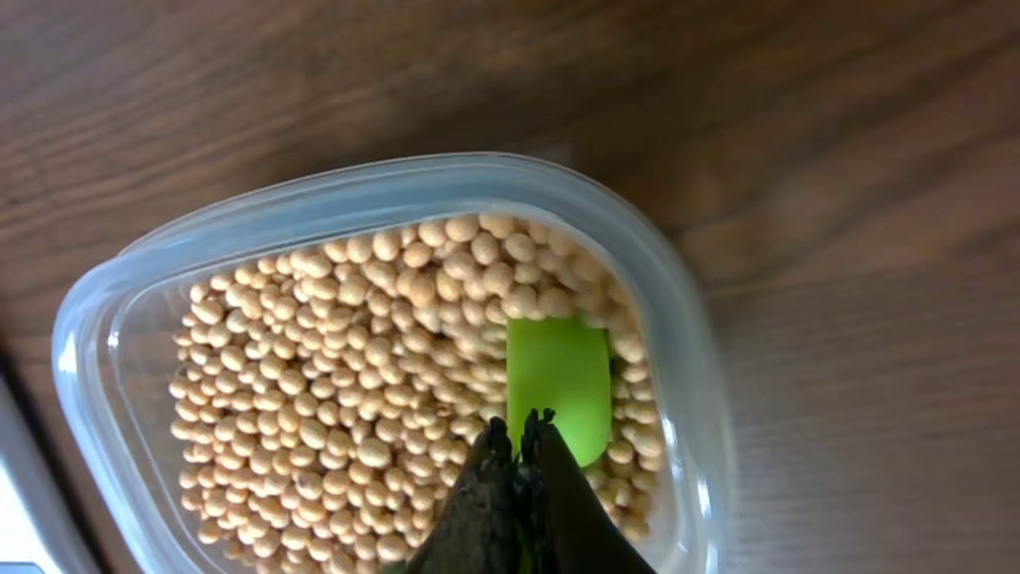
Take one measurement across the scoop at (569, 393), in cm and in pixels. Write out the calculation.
Actual size ≈ 2.2 cm
Edge pixels: (507, 393), (609, 393)
Apparent size = 609 − 507 = 102 px
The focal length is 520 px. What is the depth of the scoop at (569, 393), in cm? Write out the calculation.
Distance from the camera = focal length × actual size ÷ apparent size = 520 × 2.2 ÷ 102 = 11.2 cm
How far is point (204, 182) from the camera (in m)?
0.193
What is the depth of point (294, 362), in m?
0.137
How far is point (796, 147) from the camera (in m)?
0.139
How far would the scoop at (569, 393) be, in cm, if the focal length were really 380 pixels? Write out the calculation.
Distance from the camera = focal length × actual size ÷ apparent size = 380 × 2.2 ÷ 102 = 8.2 cm
